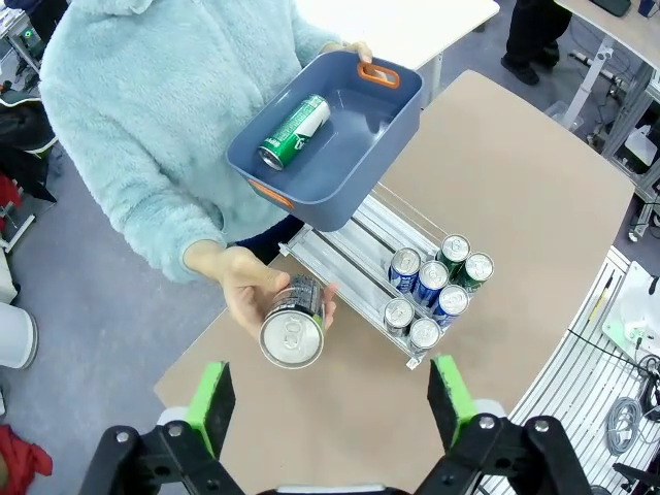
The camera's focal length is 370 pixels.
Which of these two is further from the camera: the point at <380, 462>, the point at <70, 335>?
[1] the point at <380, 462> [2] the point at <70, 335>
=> 2
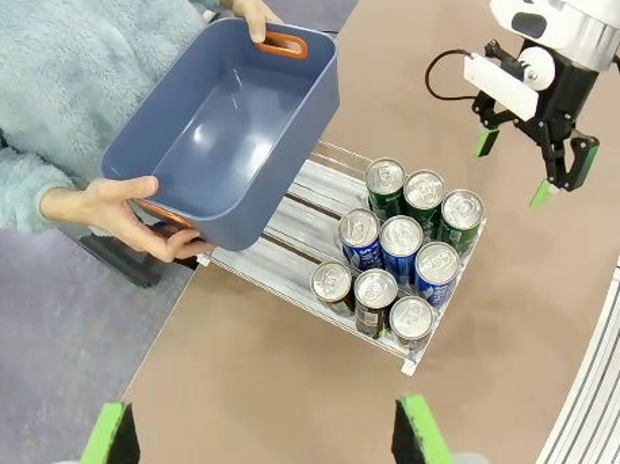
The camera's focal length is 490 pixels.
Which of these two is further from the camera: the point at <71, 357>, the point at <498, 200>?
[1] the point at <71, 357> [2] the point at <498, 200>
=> 1
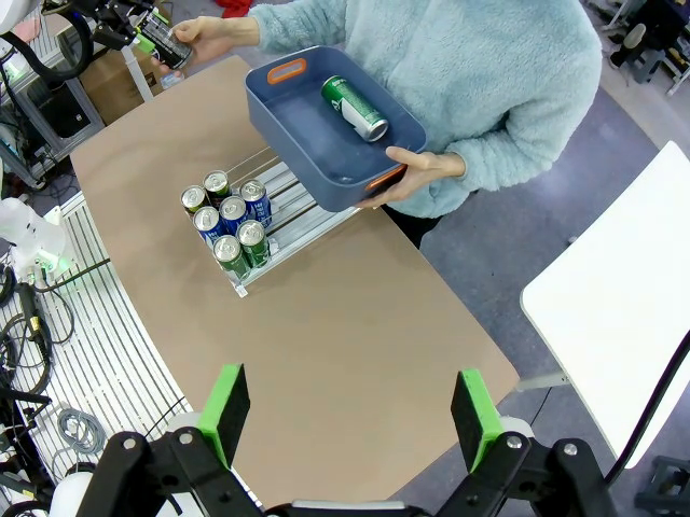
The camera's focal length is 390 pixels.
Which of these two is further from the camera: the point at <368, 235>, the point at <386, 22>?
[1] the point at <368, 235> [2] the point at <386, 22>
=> 1
